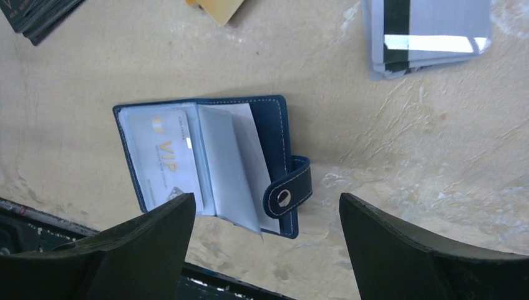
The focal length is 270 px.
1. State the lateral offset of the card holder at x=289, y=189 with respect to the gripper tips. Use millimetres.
13 mm to the right
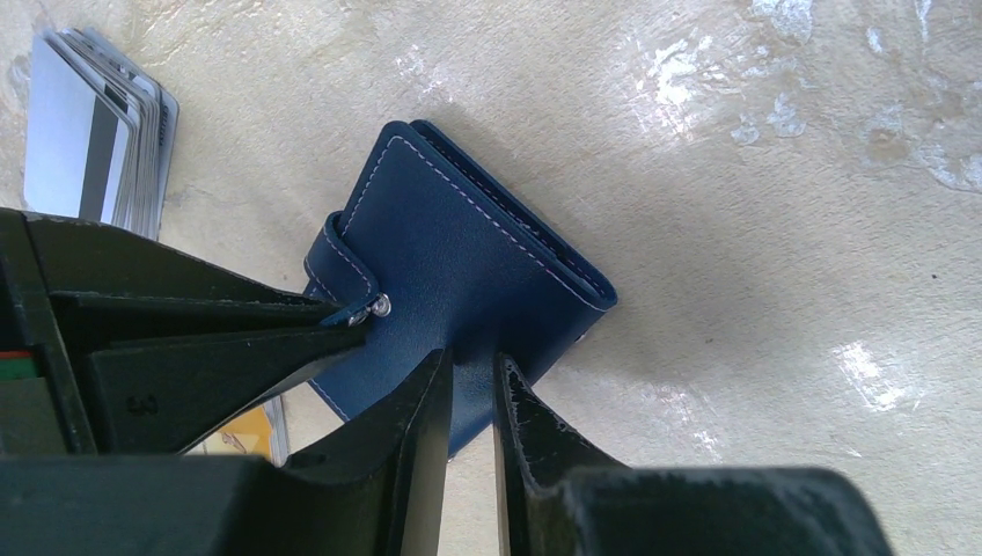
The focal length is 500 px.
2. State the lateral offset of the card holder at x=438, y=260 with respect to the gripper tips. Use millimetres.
9 mm to the left
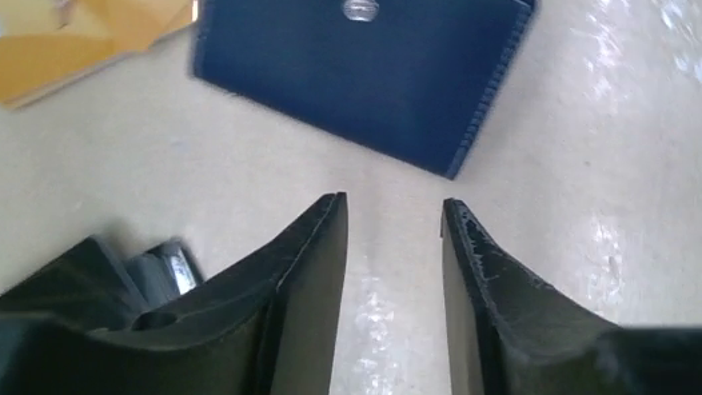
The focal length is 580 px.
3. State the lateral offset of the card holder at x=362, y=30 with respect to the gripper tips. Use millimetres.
12 mm to the left
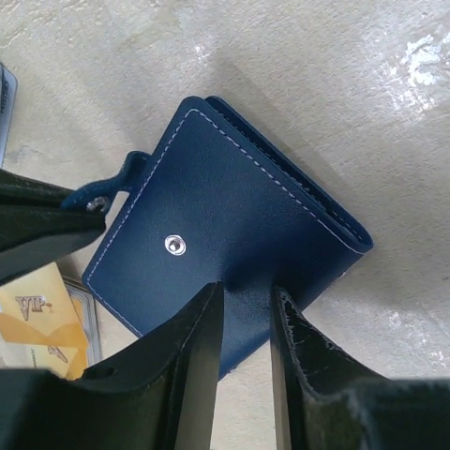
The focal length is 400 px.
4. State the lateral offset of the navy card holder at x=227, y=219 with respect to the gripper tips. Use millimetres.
6 mm to the left
